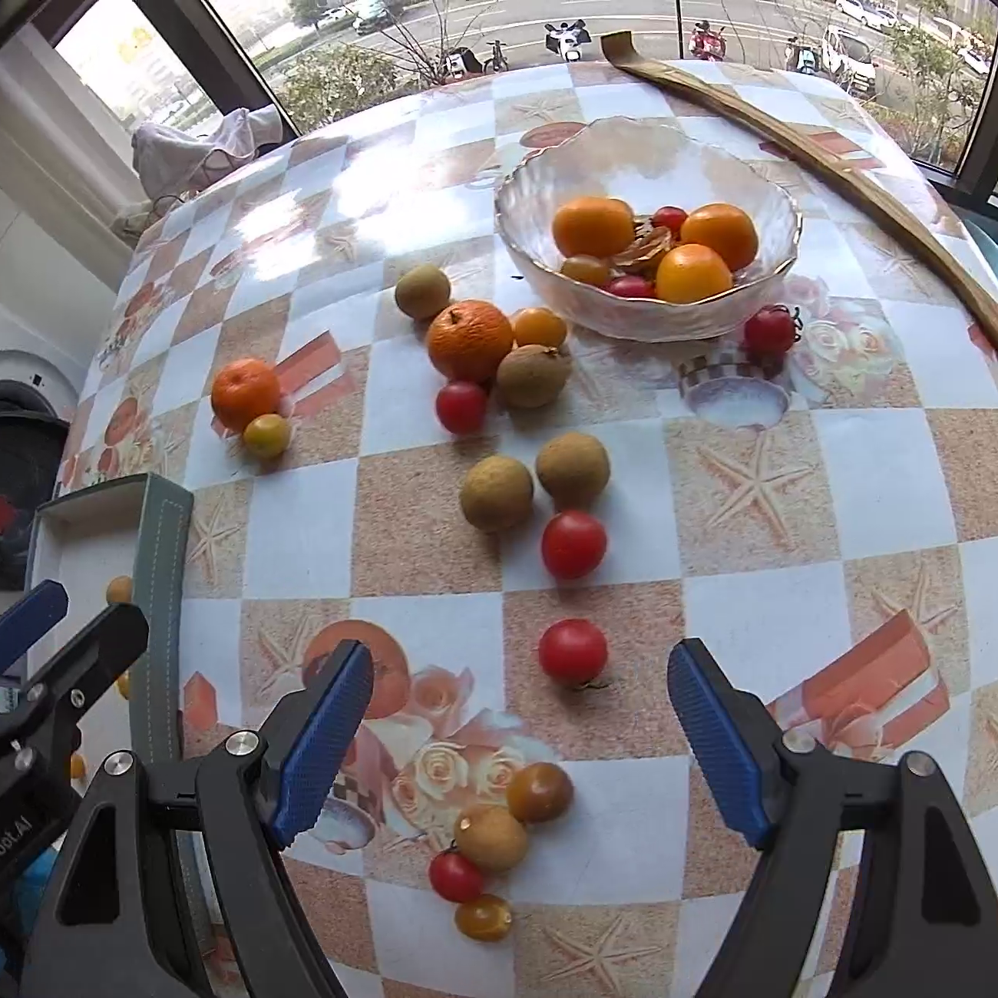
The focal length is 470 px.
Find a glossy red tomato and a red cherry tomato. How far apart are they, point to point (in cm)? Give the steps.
Glossy red tomato: pixel (771, 331), depth ~ 16.0 cm
Red cherry tomato: pixel (575, 538), depth ~ 15.5 cm
Gap in the image plane ~ 11.7 cm
Depth gap = 16.0 - 15.5 = 0.5 cm
Straight-line distance = sqrt(gap in the image plane**2 + depth gap**2) = sqrt(11.7**2 + 0.5**2) = 11.7 cm
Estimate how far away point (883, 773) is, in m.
0.060
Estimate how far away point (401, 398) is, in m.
0.207
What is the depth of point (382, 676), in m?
0.176
